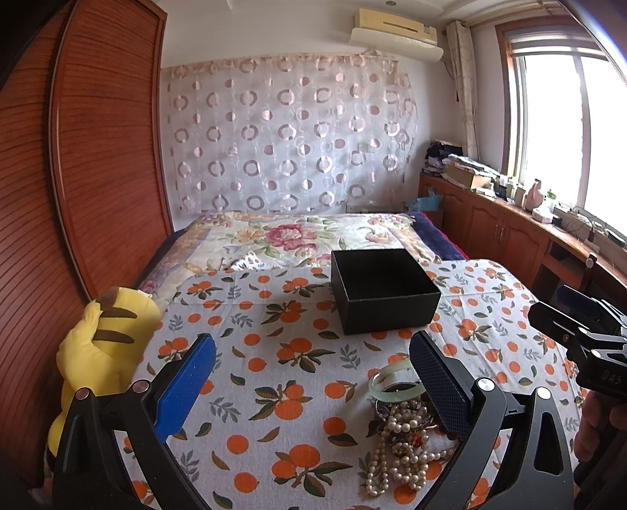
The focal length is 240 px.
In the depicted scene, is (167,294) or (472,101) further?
(472,101)

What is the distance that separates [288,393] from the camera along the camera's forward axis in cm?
22.8

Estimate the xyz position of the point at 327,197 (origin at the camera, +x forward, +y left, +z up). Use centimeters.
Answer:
(216.8, -13.7, 64.3)

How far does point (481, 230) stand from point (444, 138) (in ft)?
3.828

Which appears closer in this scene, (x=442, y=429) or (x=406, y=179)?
(x=442, y=429)

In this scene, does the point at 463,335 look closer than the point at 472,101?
Yes

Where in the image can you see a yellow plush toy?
(98,353)

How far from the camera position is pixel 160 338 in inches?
11.08

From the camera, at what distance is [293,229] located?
1.297 metres

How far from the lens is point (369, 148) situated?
195.4 cm

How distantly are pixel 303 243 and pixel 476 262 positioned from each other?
2.724 ft

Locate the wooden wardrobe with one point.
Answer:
(98,157)

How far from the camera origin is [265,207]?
2152 millimetres

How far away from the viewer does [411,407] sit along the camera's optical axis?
0.191 metres

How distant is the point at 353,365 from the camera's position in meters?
0.259

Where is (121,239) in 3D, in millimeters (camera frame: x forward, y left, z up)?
(755, 784, 112)

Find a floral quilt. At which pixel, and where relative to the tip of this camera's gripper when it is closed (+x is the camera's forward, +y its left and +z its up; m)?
(298,235), offset (1.103, 0.075, 0.197)

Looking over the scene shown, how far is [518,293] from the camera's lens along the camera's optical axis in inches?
13.88

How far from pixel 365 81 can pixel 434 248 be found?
1620 mm

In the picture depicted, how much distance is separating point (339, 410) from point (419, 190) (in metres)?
2.384
